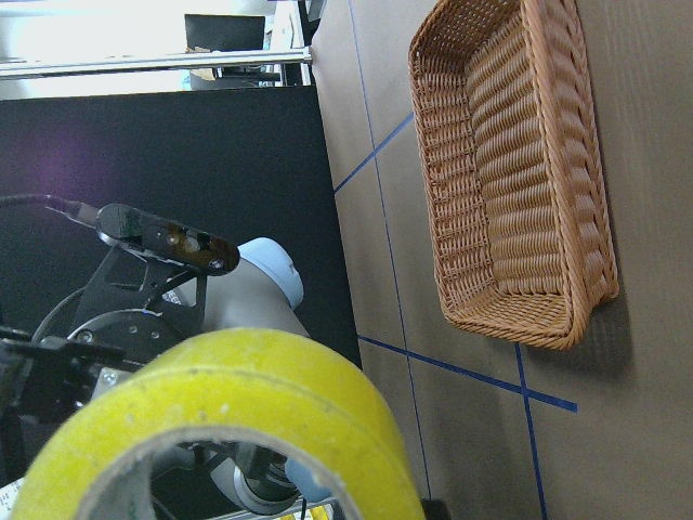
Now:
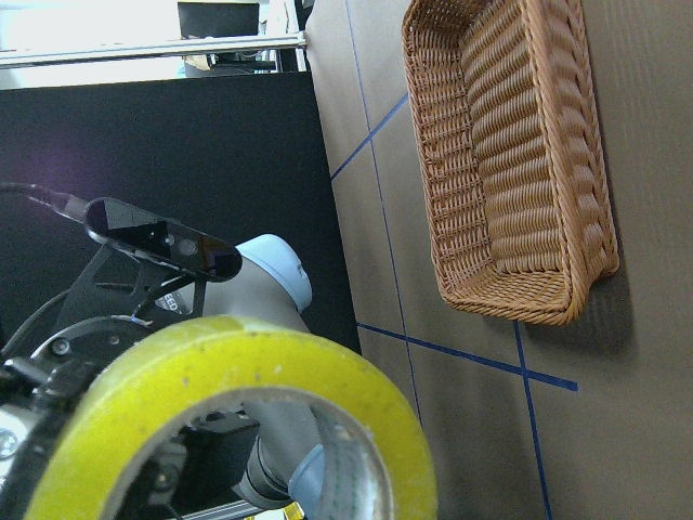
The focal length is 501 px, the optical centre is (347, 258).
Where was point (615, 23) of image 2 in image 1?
[617, 59]
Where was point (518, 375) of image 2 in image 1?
[518, 394]
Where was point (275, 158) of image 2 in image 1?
[279, 171]
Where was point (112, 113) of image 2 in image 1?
[119, 124]
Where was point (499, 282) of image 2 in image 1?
[501, 302]
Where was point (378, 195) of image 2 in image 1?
[381, 210]
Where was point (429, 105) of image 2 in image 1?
[434, 128]
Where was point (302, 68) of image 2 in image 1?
[307, 82]
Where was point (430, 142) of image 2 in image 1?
[435, 164]
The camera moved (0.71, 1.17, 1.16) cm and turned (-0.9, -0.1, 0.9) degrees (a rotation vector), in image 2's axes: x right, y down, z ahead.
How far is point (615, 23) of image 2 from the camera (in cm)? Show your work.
In image 1: (617, 59)
Lens distortion: small
Corrected for the turn = (617, 59) rotated by (0.9, 0.1, -0.9) degrees = (617, 45)
Shift in y = 45 - 23 = 22 px
Pixels from centre = 45 - 258 = -213 px
Depth = (focal length × move down - pixels from centre × move ahead) / shift = (501 × 1.17 - (-213) × 1.16) / 22 = (586.17 - (-247.08)) / 22 = 833.25 / 22 = 37.9 cm
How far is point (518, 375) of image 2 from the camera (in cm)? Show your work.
In image 1: (518, 394)
Lens distortion: small
Corrected for the turn = (518, 394) rotated by (0.9, 0.1, -0.9) degrees = (520, 383)
Shift in y = 383 - 375 = 8 px, too small to triangulate
Depth by eye ≈ 59.4 cm
